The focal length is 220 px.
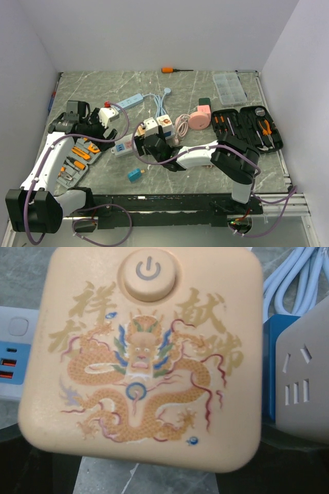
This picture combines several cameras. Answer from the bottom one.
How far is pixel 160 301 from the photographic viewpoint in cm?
6.2

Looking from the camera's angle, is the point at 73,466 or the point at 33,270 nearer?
the point at 73,466

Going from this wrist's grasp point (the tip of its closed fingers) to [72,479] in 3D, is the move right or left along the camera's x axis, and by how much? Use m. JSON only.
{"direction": "left", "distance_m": 0.038}

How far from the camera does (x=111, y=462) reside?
18.5 centimetres

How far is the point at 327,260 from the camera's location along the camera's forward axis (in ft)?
0.669

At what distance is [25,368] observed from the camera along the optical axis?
17.2 centimetres

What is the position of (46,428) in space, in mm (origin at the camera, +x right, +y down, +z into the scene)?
(-32, 15, 58)

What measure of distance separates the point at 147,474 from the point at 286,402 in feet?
0.434

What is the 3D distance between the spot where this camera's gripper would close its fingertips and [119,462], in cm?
7.5

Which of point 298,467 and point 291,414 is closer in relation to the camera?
point 298,467

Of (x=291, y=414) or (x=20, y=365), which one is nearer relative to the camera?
(x=291, y=414)

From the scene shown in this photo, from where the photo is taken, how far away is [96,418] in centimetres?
5.8

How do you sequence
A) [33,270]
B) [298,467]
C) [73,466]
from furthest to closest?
[33,270] → [73,466] → [298,467]

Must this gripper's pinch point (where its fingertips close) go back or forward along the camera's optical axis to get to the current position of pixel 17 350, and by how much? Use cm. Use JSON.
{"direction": "forward", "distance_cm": 2.6}

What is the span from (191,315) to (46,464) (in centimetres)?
8.1

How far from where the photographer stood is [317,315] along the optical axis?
81mm

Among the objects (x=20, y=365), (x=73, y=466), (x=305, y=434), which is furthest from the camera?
(x=20, y=365)

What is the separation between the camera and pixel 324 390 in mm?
71

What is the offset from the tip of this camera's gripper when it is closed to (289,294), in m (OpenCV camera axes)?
(0.135, -0.093, 0.076)

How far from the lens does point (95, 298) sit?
0.063 m

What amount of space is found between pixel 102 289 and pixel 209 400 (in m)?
0.043

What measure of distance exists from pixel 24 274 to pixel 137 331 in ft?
0.780

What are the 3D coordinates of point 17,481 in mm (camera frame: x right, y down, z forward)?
(-48, 36, 70)

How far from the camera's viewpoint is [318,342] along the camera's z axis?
78 mm

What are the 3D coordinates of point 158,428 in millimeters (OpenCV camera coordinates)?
(-2, 15, 58)

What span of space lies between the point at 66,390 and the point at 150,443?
0.088 feet
